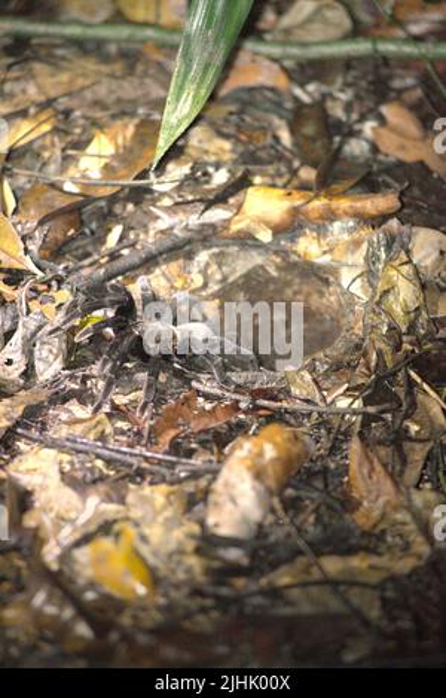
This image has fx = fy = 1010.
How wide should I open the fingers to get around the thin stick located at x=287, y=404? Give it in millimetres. about 6 mm
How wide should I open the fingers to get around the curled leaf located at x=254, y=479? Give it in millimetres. about 39 mm
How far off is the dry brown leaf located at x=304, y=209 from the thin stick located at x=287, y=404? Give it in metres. about 0.196 m
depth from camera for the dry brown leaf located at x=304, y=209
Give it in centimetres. about 83.6 cm
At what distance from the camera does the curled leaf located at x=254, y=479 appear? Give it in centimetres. about 65.4 cm
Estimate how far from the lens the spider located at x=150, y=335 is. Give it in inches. about 29.7 in
